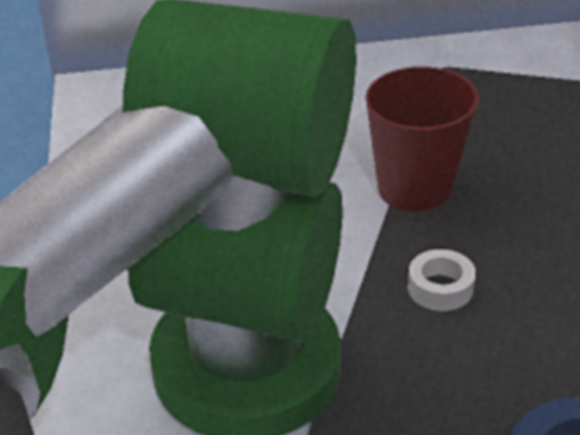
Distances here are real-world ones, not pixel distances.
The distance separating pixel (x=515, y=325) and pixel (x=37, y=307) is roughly 39.2 cm.
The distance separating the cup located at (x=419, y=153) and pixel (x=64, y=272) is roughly 37.1 cm.
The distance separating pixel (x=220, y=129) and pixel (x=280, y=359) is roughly 20.1 cm.
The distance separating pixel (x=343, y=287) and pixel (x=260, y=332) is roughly 18.0 cm.
